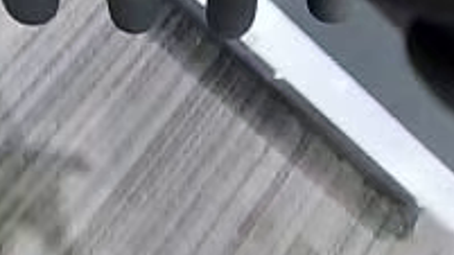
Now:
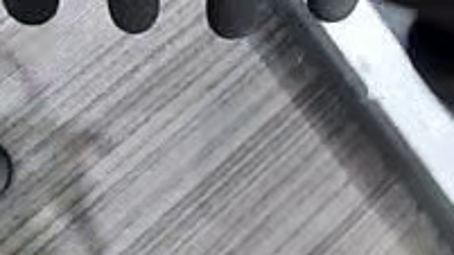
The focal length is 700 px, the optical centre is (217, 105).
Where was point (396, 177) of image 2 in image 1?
[311, 134]
